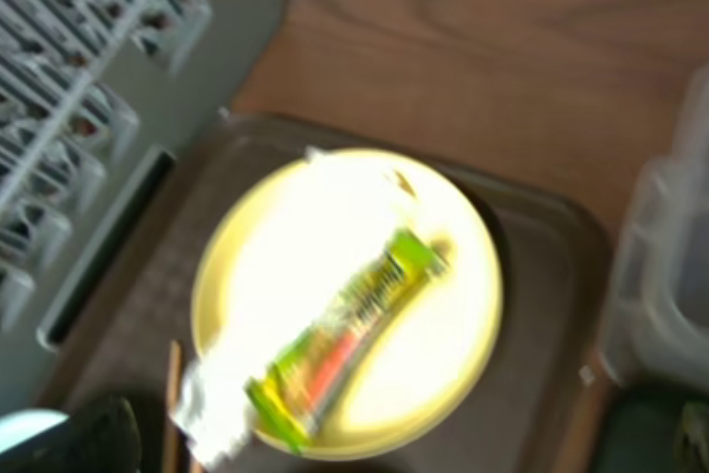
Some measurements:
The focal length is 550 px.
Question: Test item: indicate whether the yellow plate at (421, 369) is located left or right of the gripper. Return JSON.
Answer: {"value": "right"}

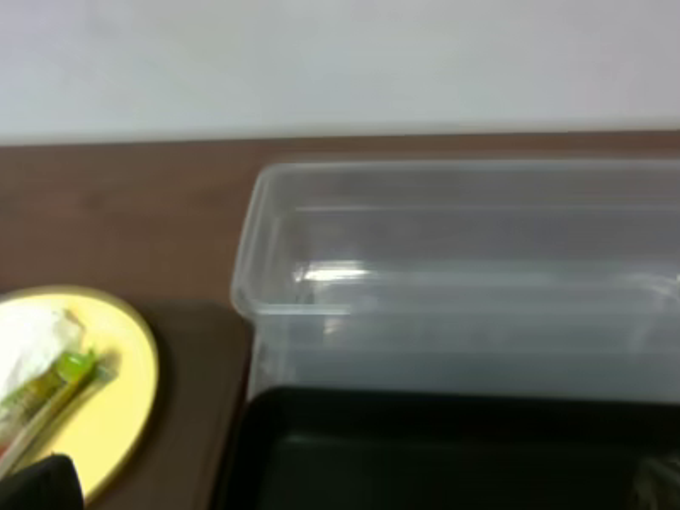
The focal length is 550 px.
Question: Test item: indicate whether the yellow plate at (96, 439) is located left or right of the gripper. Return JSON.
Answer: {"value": "left"}

